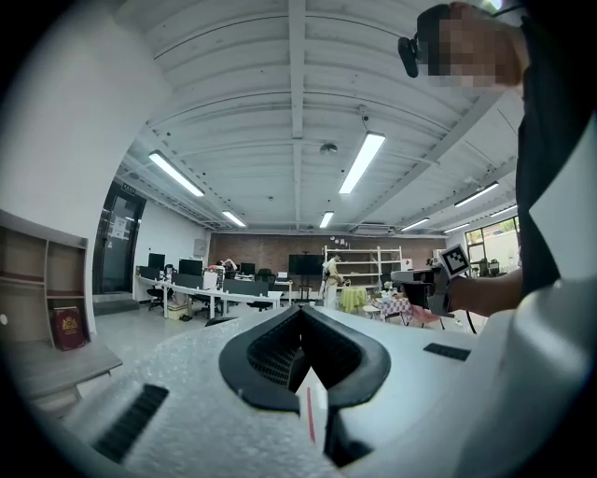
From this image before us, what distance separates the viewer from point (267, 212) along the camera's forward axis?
4222mm

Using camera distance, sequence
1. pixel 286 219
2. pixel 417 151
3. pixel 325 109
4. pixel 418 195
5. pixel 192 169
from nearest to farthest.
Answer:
pixel 325 109 < pixel 417 151 < pixel 192 169 < pixel 418 195 < pixel 286 219

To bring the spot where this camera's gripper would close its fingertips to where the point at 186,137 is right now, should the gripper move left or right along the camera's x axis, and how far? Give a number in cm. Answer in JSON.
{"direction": "left", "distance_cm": 156.7}

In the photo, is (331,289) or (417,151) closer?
(417,151)

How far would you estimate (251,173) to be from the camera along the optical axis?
237.8cm

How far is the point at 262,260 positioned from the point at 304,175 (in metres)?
3.432

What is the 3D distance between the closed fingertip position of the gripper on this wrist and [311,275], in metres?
4.968

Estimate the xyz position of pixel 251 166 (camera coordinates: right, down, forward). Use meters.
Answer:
(-0.797, -1.190, 2.204)

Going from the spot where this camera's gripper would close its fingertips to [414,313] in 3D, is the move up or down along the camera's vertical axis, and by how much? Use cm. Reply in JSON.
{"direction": "down", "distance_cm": 137.7}

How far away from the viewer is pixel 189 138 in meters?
1.453

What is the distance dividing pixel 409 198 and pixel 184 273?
5.376 m

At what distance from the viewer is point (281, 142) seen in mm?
1454

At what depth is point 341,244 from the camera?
4.893 m

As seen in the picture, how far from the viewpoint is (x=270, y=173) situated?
2.395 meters

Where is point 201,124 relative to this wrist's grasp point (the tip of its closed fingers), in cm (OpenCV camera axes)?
(-121.0, -145.2, 117.6)

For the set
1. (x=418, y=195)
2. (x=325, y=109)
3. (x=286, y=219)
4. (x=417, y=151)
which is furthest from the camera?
(x=286, y=219)

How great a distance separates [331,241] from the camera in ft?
16.503

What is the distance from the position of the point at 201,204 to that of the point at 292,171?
2.768 m

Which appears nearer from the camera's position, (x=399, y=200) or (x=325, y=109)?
(x=325, y=109)

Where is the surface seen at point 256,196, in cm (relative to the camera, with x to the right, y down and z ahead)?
(-98.4, -95.4, 323.8)

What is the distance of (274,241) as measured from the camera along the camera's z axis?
5052 mm

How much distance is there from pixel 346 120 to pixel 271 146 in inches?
40.79

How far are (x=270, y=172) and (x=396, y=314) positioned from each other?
3.453 m

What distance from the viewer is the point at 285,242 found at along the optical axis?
5.047 m

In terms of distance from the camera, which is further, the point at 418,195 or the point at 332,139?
the point at 418,195

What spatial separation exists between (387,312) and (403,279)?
2574 millimetres

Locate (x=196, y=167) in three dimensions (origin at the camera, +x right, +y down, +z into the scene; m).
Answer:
(-1.831, -1.241, 2.076)
